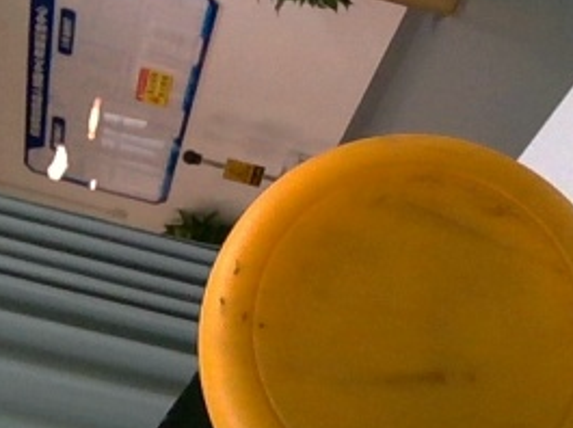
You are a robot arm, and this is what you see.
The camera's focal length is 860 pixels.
1. The round yellow-orange mushroom-capped button located at (416, 344) — depth, in centimeters? Answer in JSON.
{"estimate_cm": 7}
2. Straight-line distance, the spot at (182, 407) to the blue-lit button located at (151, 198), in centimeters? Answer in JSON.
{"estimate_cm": null}
